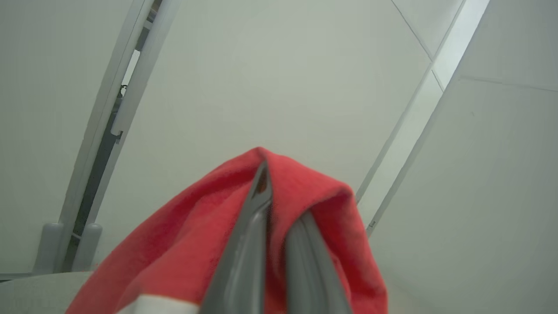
**Is the spot at pixel (x=208, y=126) less than 100 cm out from the lens?**
yep

**From the camera's point of view, is the spot at pixel (x=43, y=149) or the spot at pixel (x=454, y=118) farther away? Reply in plain English.**
The spot at pixel (x=454, y=118), it's more distant.

**How long would a straight line from the spot at pixel (x=454, y=118) to the spot at pixel (x=323, y=121) be? Round it. Reply in plain English.**
About 61 cm apart.

**What's the depth to the spot at pixel (x=379, y=254)? Round it. Reply in plain English.**
Estimated at 101 cm.

**Depth reading at the spot at pixel (x=323, y=121)? Round it. Reply in plain English.**
I'd estimate 80 cm.

